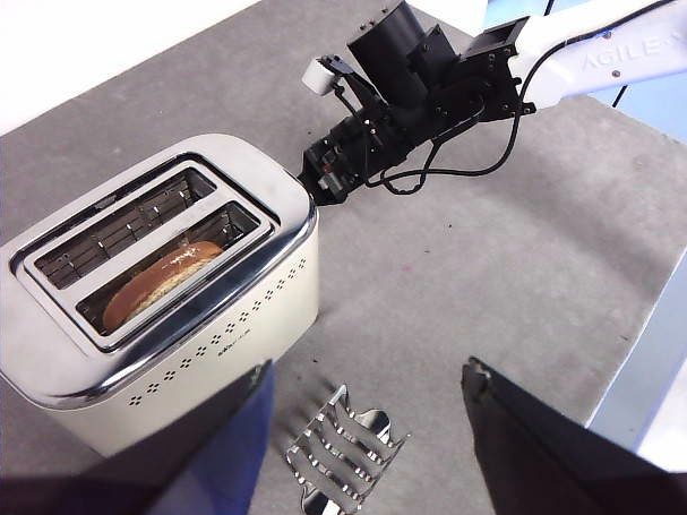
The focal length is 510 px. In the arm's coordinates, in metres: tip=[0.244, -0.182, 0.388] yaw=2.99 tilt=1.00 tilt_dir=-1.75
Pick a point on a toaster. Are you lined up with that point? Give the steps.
Toaster: at (116, 385)
Spot straight below the gripper: below the picture
Gap right in the picture ~ -0.157 m
Gap up in the picture ~ 0.084 m
Picture right, in the arm's axes = (cos(yaw), sin(yaw)) = (cos(2.99), sin(2.99)) = (-0.989, 0.151)
Picture up, in the arm's axes = (-sin(yaw), cos(yaw)) = (-0.151, -0.989)
Move = gap right * picture right + gap up * picture up = -0.157 * (-0.989, 0.151) + 0.084 * (-0.151, -0.989) = (0.143, -0.107) m
Goal = tip + move = (0.244, -0.182) + (0.143, -0.107) = (0.387, -0.289) m
Distance to move = sqrt(0.143**2 + (-0.107)**2) = 0.179 m
Lined up (within 0.02 m)? 0.179 >= 0.02, so no
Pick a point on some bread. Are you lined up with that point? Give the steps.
Bread: at (175, 266)
Spot straight below the gripper: below the picture
Gap right in the picture ~ -0.139 m
Gap up in the picture ~ 0.179 m
Picture right, in the arm's axes = (cos(yaw), sin(yaw)) = (cos(2.99), sin(2.99)) = (-0.989, 0.151)
Picture up, in the arm's axes = (-sin(yaw), cos(yaw)) = (-0.151, -0.989)
Move = gap right * picture right + gap up * picture up = -0.139 * (-0.989, 0.151) + 0.179 * (-0.151, -0.989) = (0.110, -0.198) m
Goal = tip + move = (0.244, -0.182) + (0.110, -0.198) = (0.354, -0.380) m
Distance to move = sqrt(0.110**2 + (-0.198)**2) = 0.227 m
Lined up (within 0.02 m)? 0.227 >= 0.02, so no
